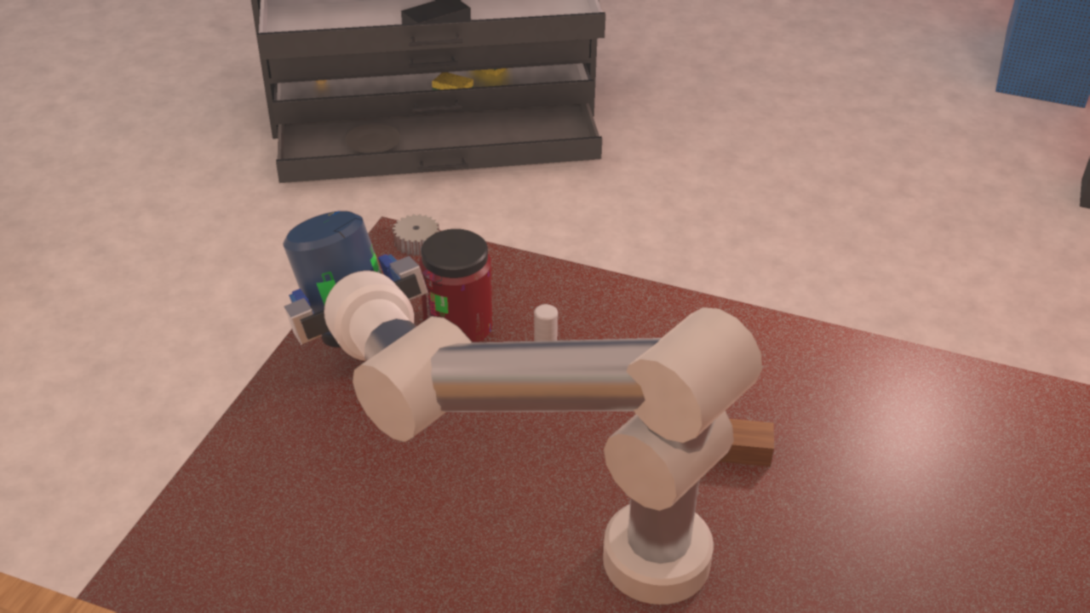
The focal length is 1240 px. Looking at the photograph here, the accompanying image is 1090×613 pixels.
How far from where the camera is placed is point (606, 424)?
4.144ft

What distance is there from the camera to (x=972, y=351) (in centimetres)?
268.3

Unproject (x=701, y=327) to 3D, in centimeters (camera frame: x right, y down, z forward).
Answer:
(12.0, 1.6, 95.1)

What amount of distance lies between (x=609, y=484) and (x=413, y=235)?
42.7 cm

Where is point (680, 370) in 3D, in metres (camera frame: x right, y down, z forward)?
(0.100, 0.047, 0.915)

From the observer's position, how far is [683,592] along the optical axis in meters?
1.087

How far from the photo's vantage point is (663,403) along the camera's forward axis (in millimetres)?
941

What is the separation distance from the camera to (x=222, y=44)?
3675 mm

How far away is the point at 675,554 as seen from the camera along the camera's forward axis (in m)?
1.083

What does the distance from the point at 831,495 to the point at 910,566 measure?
0.335 feet

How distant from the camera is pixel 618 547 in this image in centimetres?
110.0

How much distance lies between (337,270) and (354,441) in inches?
6.77

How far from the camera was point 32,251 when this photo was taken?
2915 millimetres

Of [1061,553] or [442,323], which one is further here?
[1061,553]

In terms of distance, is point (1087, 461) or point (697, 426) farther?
point (1087, 461)

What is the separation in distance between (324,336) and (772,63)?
2614 millimetres

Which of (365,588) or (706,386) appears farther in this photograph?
(365,588)
